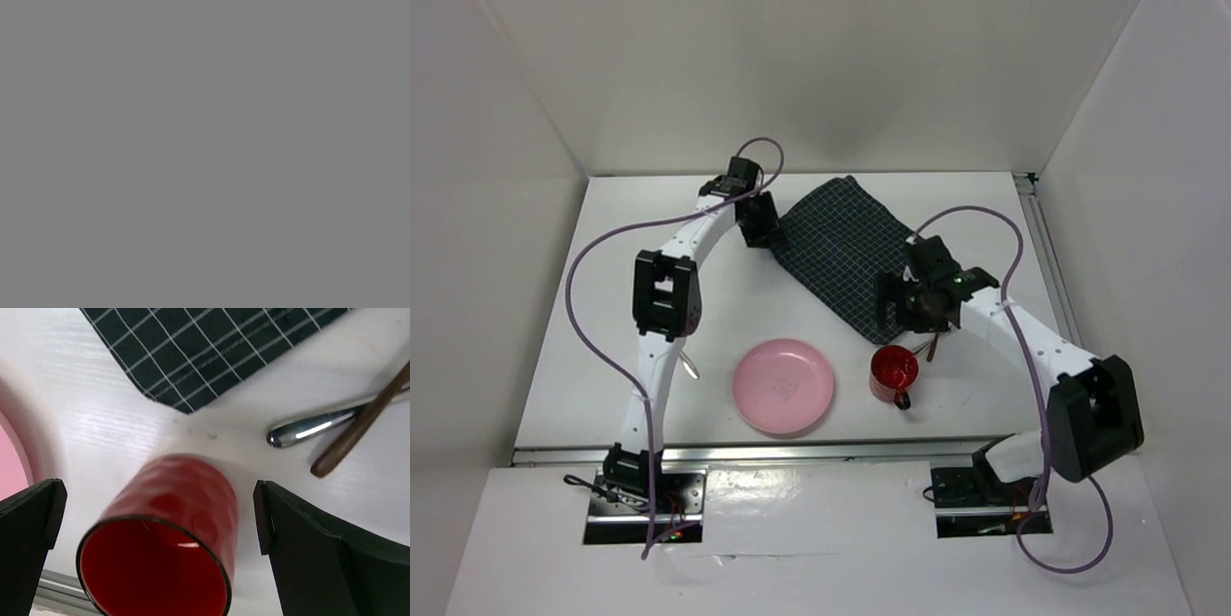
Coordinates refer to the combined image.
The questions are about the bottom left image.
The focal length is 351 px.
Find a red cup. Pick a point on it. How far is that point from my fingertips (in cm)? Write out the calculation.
Where the fingertips would meet: at (158, 487), depth ≈ 14.9 cm
Red cup: at (156, 579), depth ≈ 23.7 cm
Ahead = object depth - fingertip depth = 23.7 - 14.9 = 8.8 cm
Right of the fingertips ≈ -0.5 cm
Down from the fingertips ≈ 7.4 cm
Distance = √(ahead² + right² + down²) = √(8.8² + (-0.5)² + 7.4²) = 11.5 cm
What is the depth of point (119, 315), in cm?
20.7
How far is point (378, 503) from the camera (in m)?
0.226
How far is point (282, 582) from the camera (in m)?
0.120
